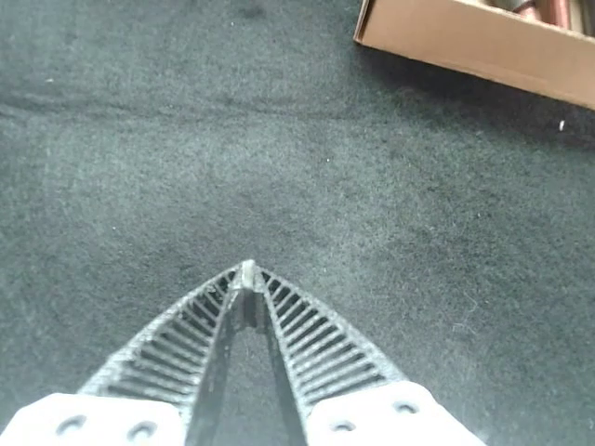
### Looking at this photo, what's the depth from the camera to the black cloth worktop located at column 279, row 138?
0.179m

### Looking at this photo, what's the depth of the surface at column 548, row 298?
0.170m

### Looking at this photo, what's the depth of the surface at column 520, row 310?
0.167m

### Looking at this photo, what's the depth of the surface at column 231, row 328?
0.111m

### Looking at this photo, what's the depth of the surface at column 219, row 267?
0.159m

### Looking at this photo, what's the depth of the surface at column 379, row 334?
0.157m

